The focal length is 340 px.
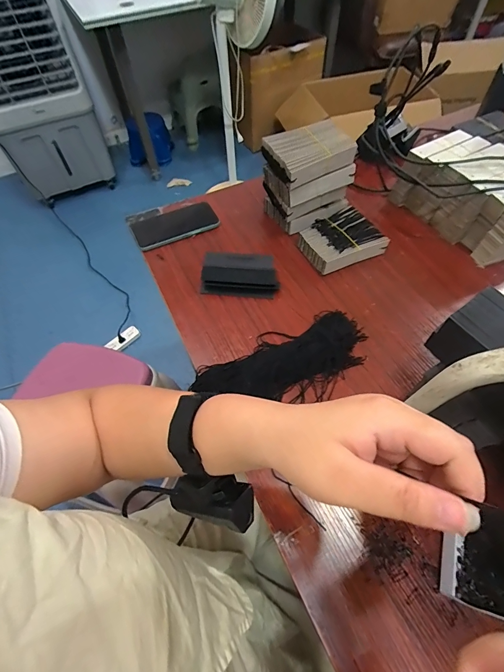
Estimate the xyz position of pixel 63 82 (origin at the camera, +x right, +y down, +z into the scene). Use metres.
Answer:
(-0.876, -1.179, 1.564)

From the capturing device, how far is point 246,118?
1547 millimetres

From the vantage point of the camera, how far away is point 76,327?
1.905 meters

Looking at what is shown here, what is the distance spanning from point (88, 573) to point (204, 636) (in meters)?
0.090

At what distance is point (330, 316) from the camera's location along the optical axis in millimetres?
522

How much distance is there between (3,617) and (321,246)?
1.858 feet

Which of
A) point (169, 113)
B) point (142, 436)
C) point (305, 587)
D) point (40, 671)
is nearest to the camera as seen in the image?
point (40, 671)

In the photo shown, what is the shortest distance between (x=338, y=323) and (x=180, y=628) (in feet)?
1.318

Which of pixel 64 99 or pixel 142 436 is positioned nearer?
pixel 142 436

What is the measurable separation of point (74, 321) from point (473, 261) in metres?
1.897

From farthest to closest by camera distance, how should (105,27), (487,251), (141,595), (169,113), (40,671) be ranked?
1. (169,113)
2. (105,27)
3. (487,251)
4. (141,595)
5. (40,671)

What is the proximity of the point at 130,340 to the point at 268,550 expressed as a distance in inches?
40.93

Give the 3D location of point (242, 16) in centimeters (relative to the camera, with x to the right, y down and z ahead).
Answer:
(-3.6, -117.9, 124.5)

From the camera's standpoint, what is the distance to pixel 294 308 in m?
0.547

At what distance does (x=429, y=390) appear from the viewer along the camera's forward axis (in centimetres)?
26.4

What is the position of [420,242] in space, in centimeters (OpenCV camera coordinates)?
(31.3, -17.3, 62.3)

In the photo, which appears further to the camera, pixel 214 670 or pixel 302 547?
pixel 302 547

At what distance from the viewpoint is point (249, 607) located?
0.293m

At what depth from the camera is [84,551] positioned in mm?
201

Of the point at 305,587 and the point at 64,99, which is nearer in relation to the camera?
the point at 305,587

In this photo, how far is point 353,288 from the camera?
1.892 feet

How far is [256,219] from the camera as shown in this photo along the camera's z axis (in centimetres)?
67.2

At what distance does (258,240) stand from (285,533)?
1.601 ft
